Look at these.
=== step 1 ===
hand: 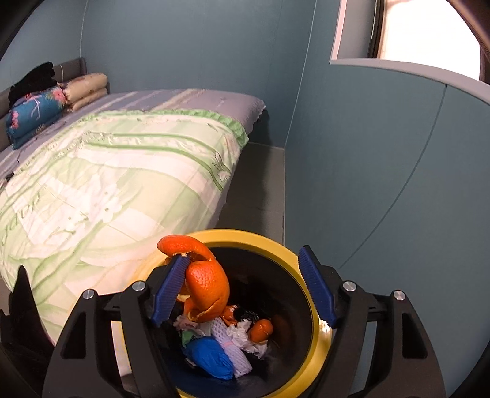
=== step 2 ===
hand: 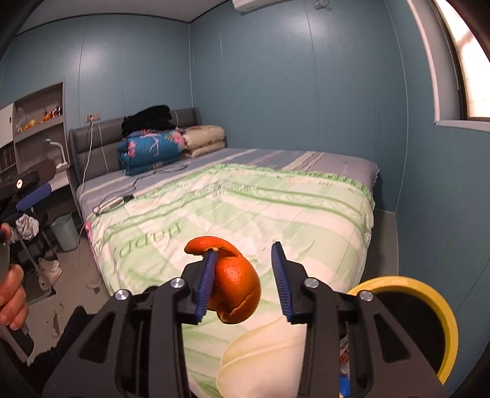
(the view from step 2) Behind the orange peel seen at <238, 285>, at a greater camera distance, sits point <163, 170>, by 141.5 cm.
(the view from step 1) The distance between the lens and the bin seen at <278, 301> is 30.1 cm.
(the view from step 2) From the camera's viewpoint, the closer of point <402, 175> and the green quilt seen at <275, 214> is the green quilt seen at <275, 214>.
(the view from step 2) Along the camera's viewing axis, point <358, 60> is 107.8 cm out.
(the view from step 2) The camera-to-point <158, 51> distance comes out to 178.6 cm.
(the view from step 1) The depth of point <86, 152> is 48.1 cm.
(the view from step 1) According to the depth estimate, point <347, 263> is 32.7 cm from the camera.
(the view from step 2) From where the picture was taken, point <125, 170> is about 157.9 cm away.
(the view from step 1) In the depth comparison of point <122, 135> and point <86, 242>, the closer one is point <86, 242>.
